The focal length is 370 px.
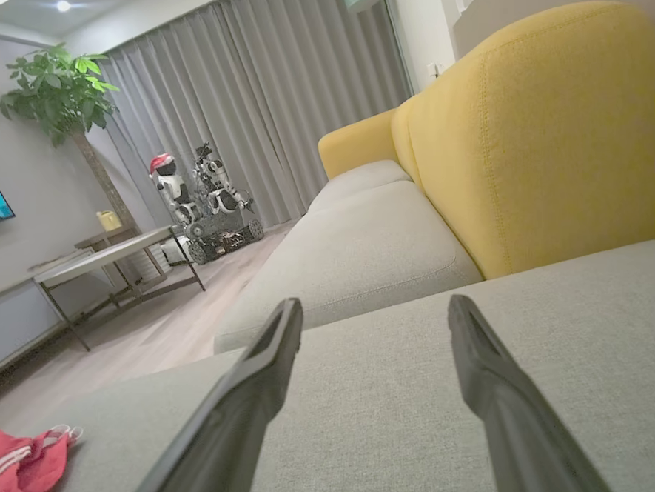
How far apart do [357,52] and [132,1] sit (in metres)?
2.034

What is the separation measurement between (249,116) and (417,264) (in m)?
3.463

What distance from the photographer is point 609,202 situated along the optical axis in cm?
50.9

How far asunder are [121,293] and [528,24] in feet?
10.131

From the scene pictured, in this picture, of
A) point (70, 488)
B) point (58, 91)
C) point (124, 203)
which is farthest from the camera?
point (124, 203)

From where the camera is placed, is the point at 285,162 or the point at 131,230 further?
the point at 285,162

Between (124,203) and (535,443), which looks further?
(124,203)

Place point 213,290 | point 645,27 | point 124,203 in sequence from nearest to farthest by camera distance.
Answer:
1. point 645,27
2. point 213,290
3. point 124,203

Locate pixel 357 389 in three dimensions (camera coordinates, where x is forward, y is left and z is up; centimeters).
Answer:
(33.2, -2.8, -13.5)

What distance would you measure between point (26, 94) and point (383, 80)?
2.814 meters

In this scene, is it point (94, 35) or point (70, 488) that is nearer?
point (70, 488)

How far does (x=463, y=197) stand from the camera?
672 millimetres

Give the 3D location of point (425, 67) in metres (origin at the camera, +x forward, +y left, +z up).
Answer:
(2.425, -0.641, 1.166)

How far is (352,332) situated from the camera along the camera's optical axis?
45.5 centimetres

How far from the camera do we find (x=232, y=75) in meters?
3.688

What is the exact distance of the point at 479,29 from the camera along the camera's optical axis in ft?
4.274

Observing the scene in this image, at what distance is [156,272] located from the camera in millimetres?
3332

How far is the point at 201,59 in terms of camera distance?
3.685 m

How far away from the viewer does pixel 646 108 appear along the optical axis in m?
0.468

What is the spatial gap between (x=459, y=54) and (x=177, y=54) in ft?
9.843

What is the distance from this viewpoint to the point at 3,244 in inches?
100.86

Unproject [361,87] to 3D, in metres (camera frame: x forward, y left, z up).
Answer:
(3.547, -0.329, 1.477)

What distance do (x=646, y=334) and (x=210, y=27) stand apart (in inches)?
162.92
